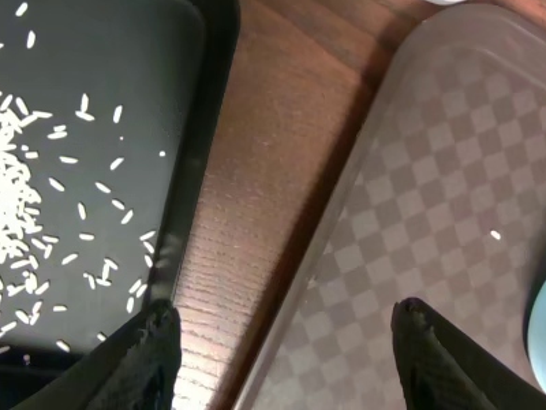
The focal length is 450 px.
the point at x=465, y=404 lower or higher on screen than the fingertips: Lower.
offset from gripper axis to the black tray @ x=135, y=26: Left 5.9 cm / up 4.3 cm.
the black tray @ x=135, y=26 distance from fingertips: 13.6 cm.
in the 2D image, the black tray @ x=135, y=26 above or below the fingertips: Above.
